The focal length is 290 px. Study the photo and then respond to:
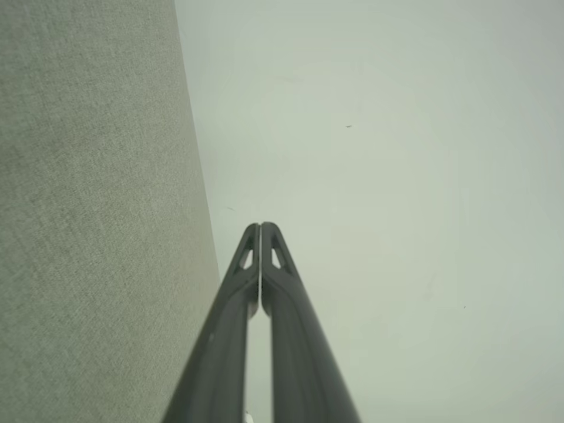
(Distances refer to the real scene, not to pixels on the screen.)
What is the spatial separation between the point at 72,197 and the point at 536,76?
603 millimetres

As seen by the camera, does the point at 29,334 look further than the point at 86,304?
No

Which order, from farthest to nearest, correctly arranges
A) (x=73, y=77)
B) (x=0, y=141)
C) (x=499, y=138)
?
(x=499, y=138), (x=73, y=77), (x=0, y=141)

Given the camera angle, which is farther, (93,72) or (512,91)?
(512,91)

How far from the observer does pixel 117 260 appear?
0.210m

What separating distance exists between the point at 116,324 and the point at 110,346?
17mm

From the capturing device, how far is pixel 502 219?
1.721ft

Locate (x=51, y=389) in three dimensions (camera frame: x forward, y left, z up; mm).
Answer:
(146, 135, -105)

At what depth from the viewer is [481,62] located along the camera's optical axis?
435mm

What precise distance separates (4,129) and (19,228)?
49 millimetres

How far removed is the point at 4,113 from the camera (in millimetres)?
124

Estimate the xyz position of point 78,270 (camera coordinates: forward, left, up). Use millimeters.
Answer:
(169, 132, -38)

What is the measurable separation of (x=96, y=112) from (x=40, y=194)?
79 mm

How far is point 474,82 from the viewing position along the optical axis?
447 mm

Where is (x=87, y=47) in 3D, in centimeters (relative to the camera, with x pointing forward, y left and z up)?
(18.5, 13.4, 11.5)

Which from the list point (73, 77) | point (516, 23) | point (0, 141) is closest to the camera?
point (0, 141)

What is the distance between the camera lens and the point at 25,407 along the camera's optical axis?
0.128 metres

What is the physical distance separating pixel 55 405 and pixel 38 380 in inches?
0.96

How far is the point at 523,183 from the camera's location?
0.498 metres

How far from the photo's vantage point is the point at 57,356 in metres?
0.150

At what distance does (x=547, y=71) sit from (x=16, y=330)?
2.172 ft

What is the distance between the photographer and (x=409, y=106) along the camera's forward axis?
470mm
